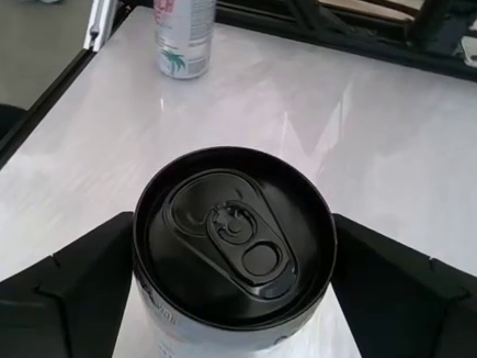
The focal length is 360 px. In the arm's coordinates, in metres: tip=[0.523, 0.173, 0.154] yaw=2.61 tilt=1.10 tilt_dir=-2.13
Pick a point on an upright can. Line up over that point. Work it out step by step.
Upright can: at (233, 237)
Where the gripper would land: (230, 228)
Offset right in the picture: about -0.002 m
Offset up in the picture: about -0.009 m
Picture right, in the arm's axes = (cos(yaw), sin(yaw)) = (cos(2.61), sin(2.61)) = (-0.862, 0.507)
Picture up, in the arm's axes = (-sin(yaw), cos(yaw)) = (-0.507, -0.862)
Move = offset right * picture right + offset up * picture up = -0.002 * (-0.862, 0.507) + (-0.009) * (-0.507, -0.862) = (0.006, 0.007) m
New position = tip + move = (0.523, 0.173) + (0.006, 0.007) = (0.529, 0.180) m
Distance to move = sqrt(0.006^2 + 0.007^2) = 0.009 m
Lined up already (within 0.02 m)? 0.009 < 0.02, so yes
